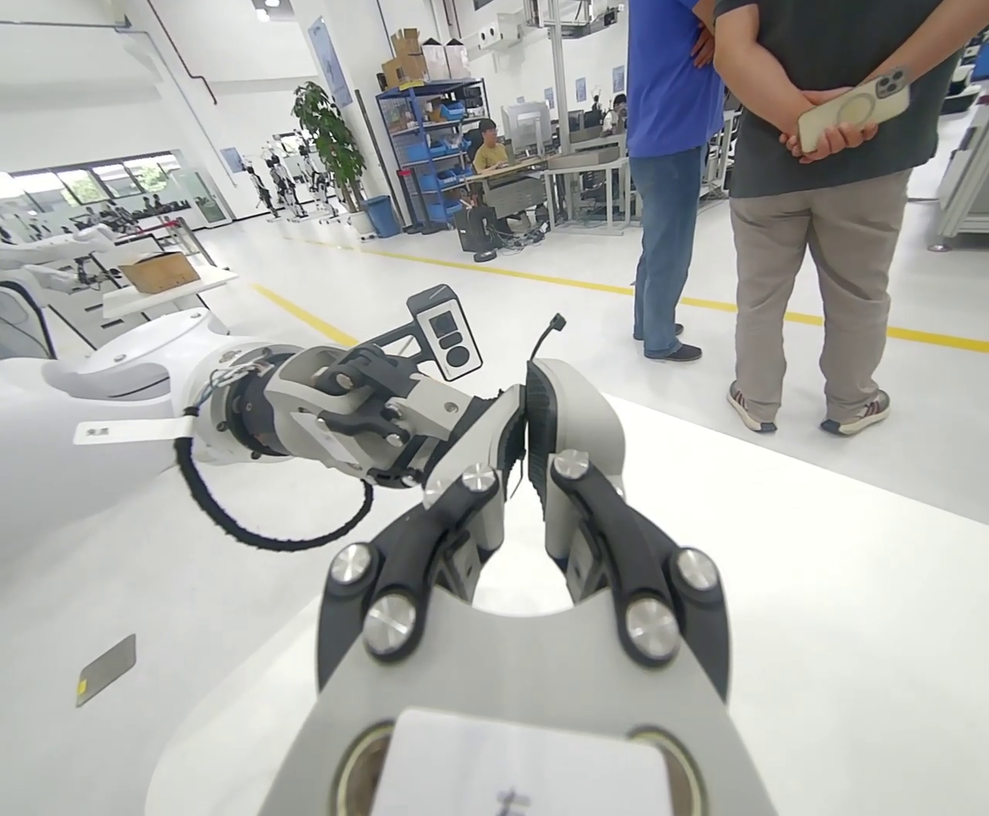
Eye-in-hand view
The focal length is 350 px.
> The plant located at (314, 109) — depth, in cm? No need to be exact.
431 centimetres
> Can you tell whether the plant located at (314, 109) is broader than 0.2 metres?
yes
